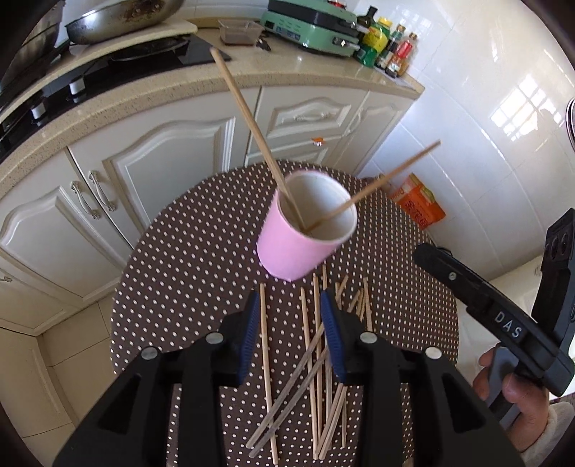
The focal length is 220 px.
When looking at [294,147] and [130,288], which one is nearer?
[130,288]

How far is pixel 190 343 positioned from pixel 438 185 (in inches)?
44.87

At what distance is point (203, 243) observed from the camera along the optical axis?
26.2 centimetres

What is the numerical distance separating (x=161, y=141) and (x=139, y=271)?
284 mm

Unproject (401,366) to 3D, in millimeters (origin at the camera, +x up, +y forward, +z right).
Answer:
(-47, 65, 42)

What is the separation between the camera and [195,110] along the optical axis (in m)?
0.343

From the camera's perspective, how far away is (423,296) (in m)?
0.327

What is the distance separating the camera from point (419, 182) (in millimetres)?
943

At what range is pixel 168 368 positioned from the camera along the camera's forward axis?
0.064m

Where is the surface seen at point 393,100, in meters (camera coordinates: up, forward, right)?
(0.562, 0.682, 0.416)

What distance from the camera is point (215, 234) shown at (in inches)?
10.71

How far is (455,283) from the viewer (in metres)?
0.165

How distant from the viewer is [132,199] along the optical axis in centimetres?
43.1

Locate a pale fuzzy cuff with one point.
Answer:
(550,434)

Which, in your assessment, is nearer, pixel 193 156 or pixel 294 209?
pixel 294 209

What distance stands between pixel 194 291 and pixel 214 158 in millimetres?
389

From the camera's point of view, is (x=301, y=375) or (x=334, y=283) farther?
(x=334, y=283)

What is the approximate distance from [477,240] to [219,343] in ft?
3.909
